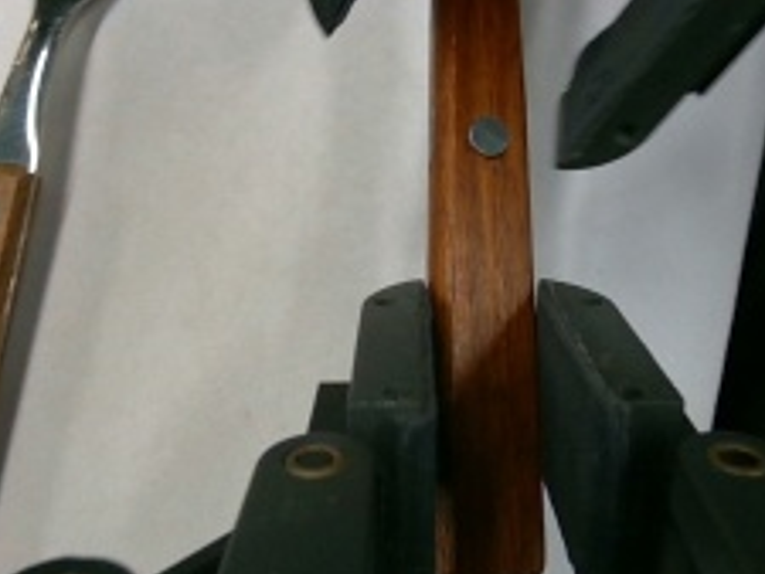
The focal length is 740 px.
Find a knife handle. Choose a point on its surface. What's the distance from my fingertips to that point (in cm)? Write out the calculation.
Where the fingertips would meet: at (484, 341), depth ≈ 11.4 cm
Knife handle: at (477, 222), depth ≈ 8.9 cm
Forward = object depth − fingertip depth = 8.9 − 11.4 = -2.5 cm
Right of the fingertips ≈ -0.3 cm
Down from the fingertips ≈ -1.6 cm
Straight-line distance = √(forward² + right² + down²) = √((-2.5)² + (-0.3)² + (-1.6)²) = 3.0 cm
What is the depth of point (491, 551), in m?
0.083
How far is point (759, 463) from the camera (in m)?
0.065
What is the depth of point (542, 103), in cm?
16.2
